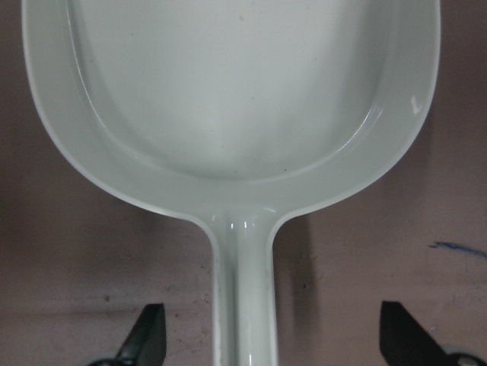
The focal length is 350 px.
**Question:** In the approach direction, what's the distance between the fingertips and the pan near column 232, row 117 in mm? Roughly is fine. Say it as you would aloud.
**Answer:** eighty-four millimetres

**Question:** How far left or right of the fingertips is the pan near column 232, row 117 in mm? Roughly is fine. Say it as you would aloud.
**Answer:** twenty millimetres to the left

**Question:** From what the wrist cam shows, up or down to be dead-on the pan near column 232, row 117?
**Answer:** up

